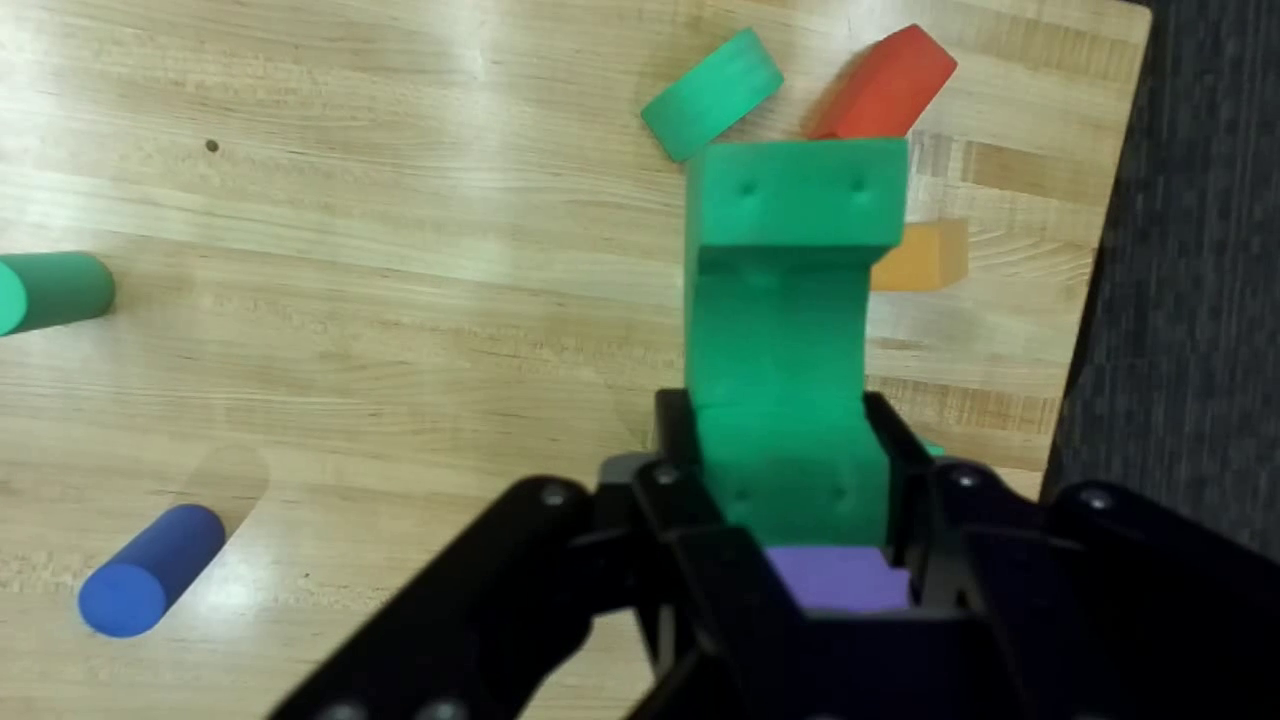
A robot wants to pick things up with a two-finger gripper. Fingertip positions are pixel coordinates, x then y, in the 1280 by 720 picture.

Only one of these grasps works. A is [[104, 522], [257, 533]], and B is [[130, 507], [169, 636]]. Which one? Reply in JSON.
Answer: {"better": "B", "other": "slips"}

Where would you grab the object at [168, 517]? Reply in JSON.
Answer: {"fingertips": [[104, 535], [199, 607]]}

